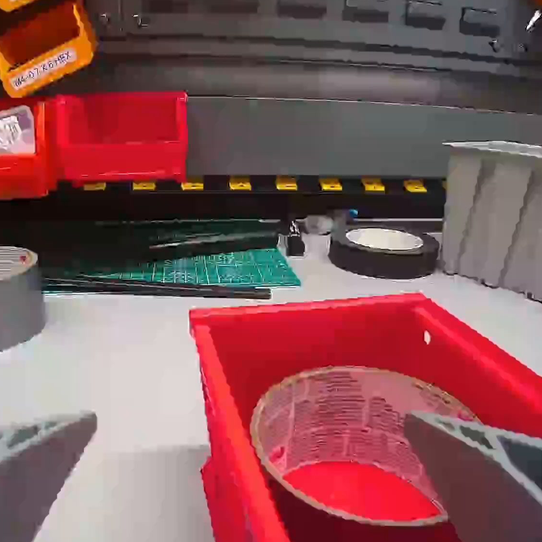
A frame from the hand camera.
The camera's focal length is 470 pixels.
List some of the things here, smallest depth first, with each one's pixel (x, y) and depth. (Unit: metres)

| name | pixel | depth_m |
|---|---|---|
| black tape roll | [369, 250] | 0.442 |
| red plastic bin | [129, 136] | 0.480 |

